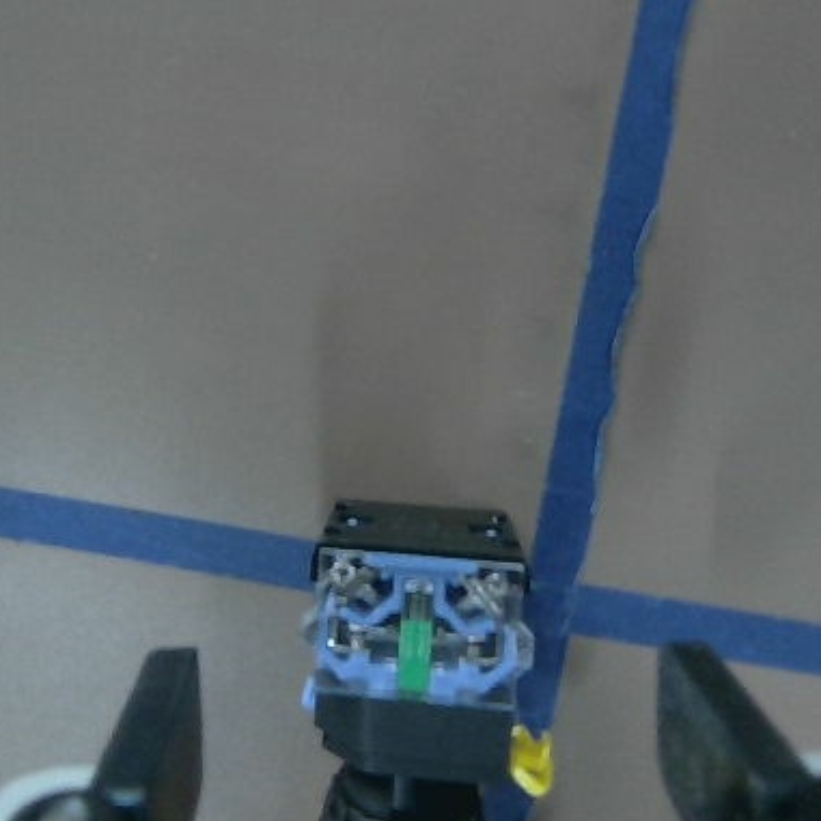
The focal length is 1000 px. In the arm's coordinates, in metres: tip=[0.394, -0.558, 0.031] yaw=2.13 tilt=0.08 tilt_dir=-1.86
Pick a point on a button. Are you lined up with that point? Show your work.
Button: pixel (416, 641)
Where the gripper would land: (425, 689)
Gap right in the picture ≈ -0.001 m
Gap up in the picture ≈ 0.009 m
Picture right, in the arm's axes = (cos(yaw), sin(yaw)) = (cos(2.13), sin(2.13)) = (-0.531, 0.848)
Picture up, in the arm's axes = (-sin(yaw), cos(yaw)) = (-0.848, -0.531)
Move = gap right * picture right + gap up * picture up = -0.001 * (-0.531, 0.848) + 0.009 * (-0.848, -0.531) = (-0.007, -0.006) m
New position = tip + move = (0.394, -0.558) + (-0.007, -0.006) = (0.387, -0.564) m
Distance to move = sqrt((-0.007)^2 + (-0.006)^2) = 0.009 m
Lined up (within 0.02 m)? 0.009 < 0.02, so yes
